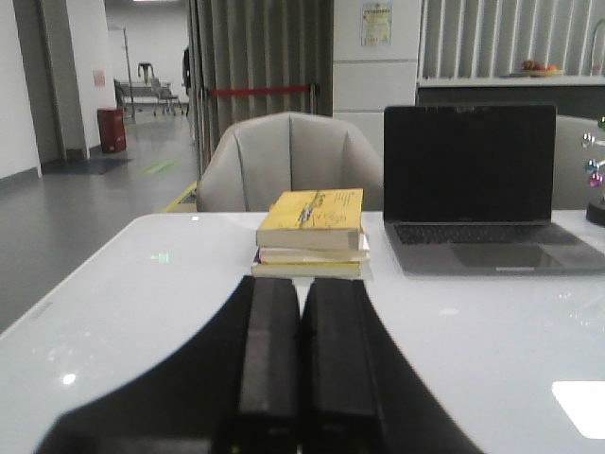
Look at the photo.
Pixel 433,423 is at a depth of 7 centimetres.
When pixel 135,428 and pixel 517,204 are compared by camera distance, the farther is pixel 517,204.
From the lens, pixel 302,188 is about 120 centimetres away.
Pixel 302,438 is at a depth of 7 centimetres.
